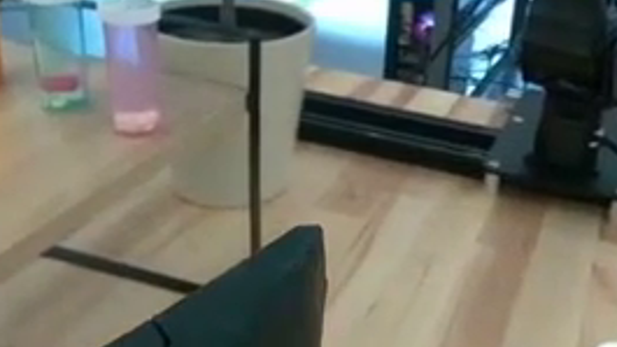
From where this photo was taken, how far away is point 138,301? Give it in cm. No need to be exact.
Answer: 50 cm
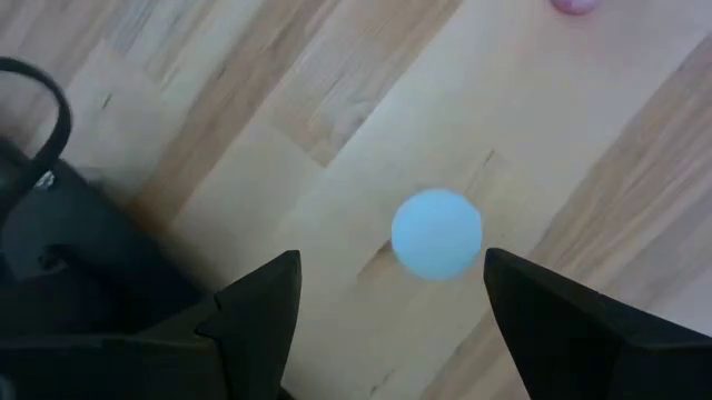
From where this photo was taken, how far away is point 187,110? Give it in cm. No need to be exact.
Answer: 18 cm
